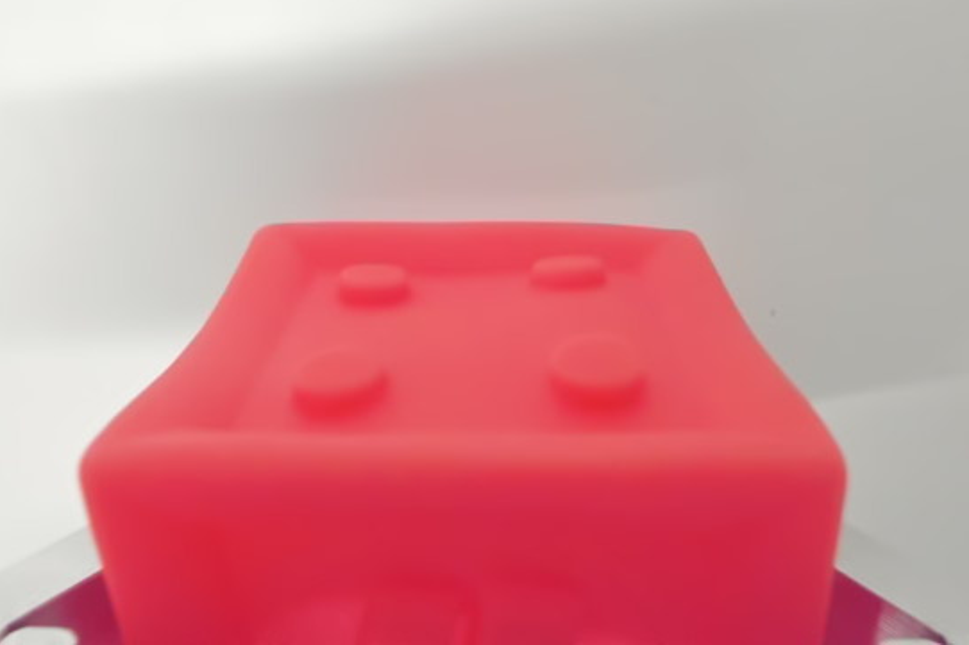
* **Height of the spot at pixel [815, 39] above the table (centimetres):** 0.0
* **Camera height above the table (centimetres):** 14.3
